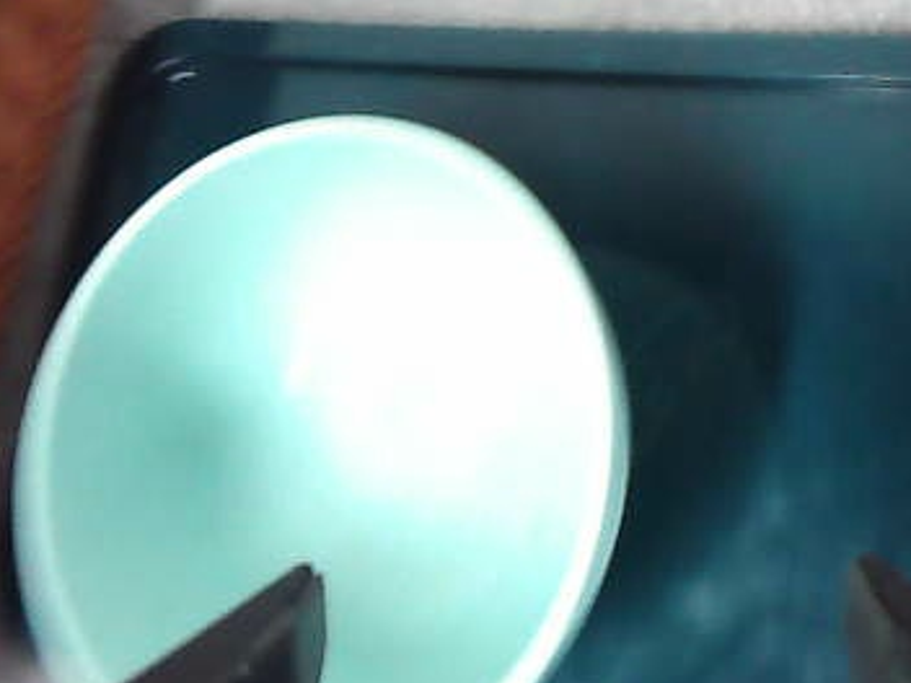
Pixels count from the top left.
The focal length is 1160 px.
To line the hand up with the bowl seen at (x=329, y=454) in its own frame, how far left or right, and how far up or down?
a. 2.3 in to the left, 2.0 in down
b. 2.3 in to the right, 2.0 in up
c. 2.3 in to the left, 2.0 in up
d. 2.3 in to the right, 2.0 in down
a
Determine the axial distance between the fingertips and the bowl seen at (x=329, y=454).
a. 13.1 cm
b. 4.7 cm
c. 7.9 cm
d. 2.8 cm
a
